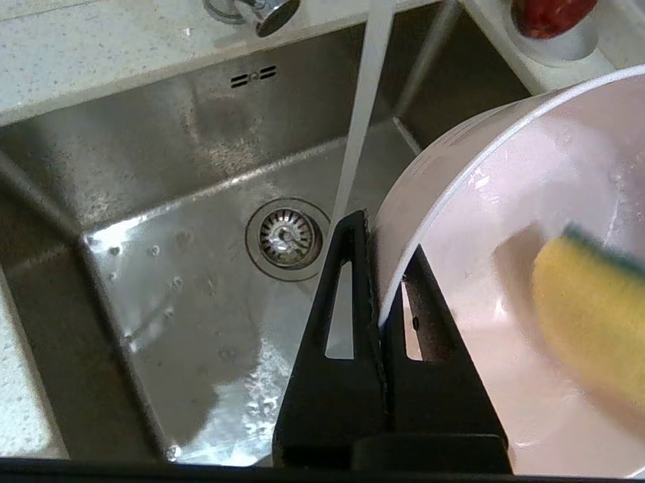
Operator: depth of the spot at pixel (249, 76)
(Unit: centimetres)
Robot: 43.8 centimetres.
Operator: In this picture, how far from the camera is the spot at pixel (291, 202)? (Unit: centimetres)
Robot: 59.0 centimetres.
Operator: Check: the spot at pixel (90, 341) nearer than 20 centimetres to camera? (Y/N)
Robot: N.
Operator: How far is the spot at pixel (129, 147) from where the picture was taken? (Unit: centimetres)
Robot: 43.6 centimetres.
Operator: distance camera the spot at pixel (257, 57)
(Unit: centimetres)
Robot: 42.2 centimetres.
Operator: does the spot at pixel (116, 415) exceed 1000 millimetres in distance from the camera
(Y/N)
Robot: N.
